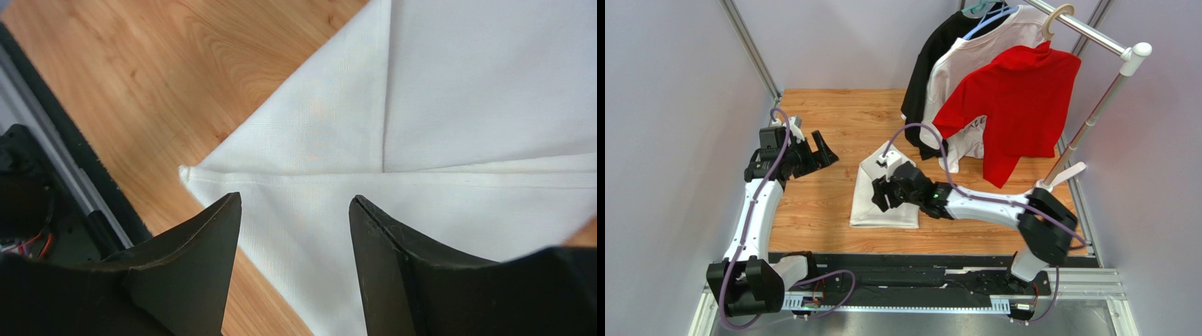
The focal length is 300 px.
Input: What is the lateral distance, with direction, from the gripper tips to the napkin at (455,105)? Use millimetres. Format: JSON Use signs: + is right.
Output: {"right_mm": 122}
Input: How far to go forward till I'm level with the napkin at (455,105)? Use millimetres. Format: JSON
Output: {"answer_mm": 99}
